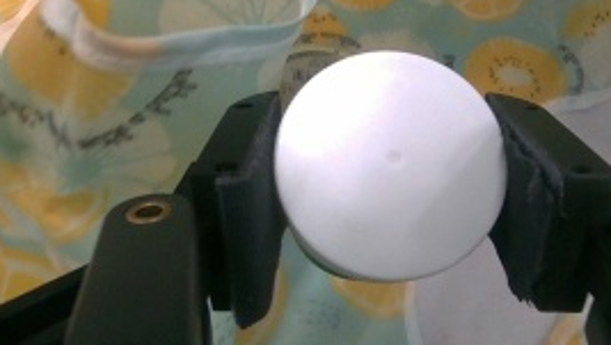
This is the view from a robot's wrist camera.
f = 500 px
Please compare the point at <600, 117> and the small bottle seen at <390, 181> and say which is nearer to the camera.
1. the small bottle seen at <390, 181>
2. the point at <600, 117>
1
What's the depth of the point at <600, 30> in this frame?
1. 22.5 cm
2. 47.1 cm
1
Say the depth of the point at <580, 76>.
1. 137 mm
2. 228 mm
2
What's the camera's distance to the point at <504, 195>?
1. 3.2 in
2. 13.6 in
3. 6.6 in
1
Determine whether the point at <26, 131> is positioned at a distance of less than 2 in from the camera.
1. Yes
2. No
2
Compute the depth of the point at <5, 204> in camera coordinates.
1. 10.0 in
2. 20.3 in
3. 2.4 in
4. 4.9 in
4
